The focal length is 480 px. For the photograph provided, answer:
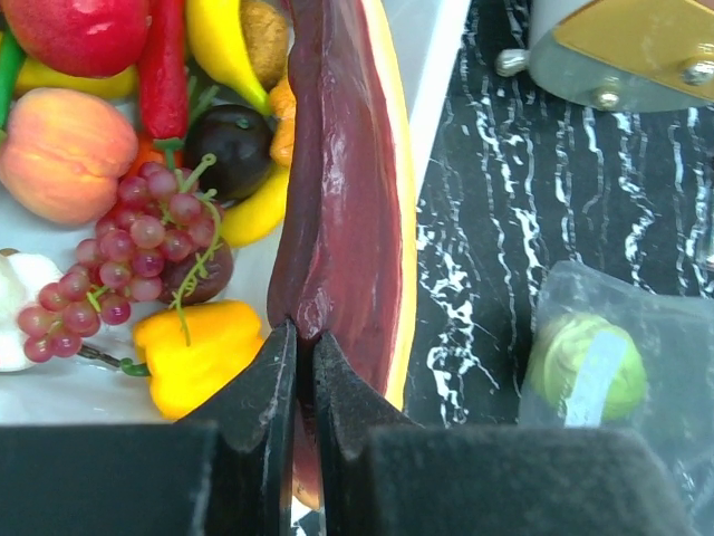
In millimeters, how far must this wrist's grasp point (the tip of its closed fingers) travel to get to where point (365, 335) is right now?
19

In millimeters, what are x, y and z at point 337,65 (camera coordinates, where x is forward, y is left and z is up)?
(161, 7, 67)

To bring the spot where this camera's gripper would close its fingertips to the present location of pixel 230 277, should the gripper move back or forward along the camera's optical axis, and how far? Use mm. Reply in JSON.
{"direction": "forward", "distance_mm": 171}

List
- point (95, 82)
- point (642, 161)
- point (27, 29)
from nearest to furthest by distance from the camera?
point (27, 29)
point (95, 82)
point (642, 161)

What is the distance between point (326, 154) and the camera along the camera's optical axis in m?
0.155

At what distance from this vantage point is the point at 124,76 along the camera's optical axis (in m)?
0.285

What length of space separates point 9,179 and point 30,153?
0.021 meters

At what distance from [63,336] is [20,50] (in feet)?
0.550

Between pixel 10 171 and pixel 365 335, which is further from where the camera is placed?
pixel 10 171

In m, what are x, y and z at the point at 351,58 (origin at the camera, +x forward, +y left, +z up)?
(0.162, 0.002, 0.070)

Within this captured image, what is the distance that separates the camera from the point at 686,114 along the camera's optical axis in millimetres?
619

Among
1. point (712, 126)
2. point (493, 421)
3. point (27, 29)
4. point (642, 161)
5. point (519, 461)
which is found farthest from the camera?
point (712, 126)

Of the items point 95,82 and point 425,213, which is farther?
point 425,213

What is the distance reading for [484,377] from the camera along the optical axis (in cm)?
48.6

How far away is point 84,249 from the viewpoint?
27.4 centimetres

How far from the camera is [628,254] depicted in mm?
576

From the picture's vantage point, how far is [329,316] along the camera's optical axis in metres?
0.147

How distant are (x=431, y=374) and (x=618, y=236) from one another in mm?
285

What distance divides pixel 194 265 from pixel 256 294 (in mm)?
77

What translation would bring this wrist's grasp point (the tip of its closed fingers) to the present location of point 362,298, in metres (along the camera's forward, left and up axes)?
(0.006, -0.017, 0.010)

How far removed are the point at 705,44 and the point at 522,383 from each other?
0.323 m

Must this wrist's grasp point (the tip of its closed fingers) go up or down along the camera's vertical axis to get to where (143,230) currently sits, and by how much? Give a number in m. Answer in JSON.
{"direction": "up", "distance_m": 0.041}

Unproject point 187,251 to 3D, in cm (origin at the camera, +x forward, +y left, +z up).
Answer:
(27.9, 10.1, 1.0)

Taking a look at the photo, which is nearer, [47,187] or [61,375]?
[47,187]

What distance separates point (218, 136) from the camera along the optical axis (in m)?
0.304

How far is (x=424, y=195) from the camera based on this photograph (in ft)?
1.477

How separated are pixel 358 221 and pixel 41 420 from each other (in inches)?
8.85
